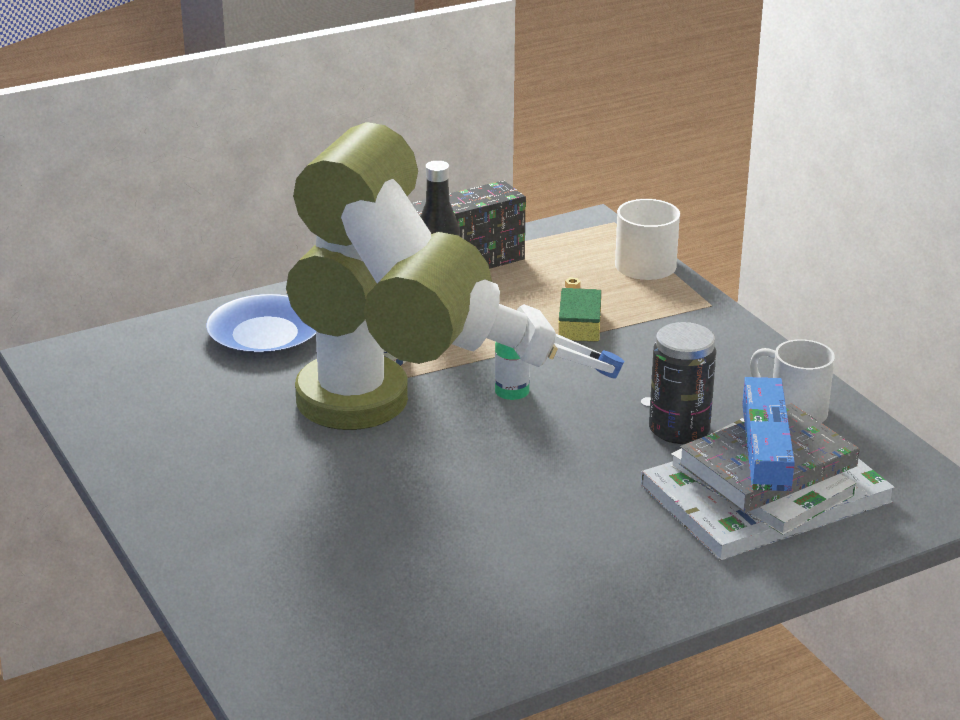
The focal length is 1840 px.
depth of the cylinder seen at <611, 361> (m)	2.18
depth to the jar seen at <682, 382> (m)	2.24
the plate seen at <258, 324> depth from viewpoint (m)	2.54
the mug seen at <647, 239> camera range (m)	2.63
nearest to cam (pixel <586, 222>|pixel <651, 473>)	pixel <651, 473>
